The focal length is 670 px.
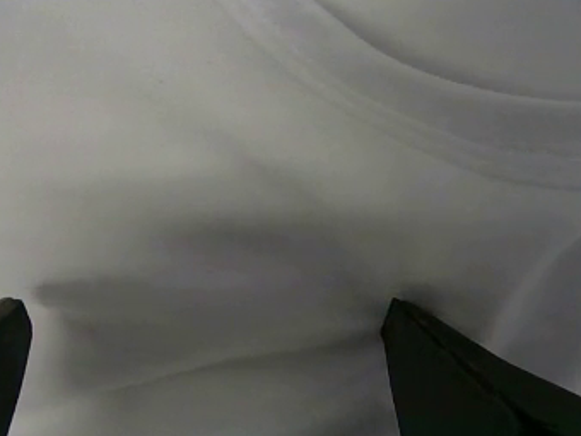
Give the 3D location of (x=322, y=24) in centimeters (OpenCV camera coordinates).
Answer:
(0.6, -3.7, 13.2)

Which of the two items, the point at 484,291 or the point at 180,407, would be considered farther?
the point at 180,407

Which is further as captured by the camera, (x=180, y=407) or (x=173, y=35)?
(x=180, y=407)

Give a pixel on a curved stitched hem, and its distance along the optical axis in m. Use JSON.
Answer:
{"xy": [422, 100], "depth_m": 0.134}

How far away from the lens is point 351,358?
0.509ft

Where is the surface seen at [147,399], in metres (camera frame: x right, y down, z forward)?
(-0.037, 0.047, 0.168)

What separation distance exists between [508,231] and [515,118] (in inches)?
0.91

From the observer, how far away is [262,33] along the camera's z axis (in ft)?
0.439

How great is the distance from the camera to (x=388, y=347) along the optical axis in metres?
0.153

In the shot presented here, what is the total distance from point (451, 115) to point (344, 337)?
2.15 inches

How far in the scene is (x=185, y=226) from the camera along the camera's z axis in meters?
0.150

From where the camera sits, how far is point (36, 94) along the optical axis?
14.5 centimetres

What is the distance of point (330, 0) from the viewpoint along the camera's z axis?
130 mm

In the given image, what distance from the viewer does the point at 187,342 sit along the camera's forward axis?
0.160 m

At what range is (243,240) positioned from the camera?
0.489 feet

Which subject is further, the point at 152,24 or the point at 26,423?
the point at 26,423

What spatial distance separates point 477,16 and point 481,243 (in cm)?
4.5

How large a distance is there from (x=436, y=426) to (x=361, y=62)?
0.069 metres
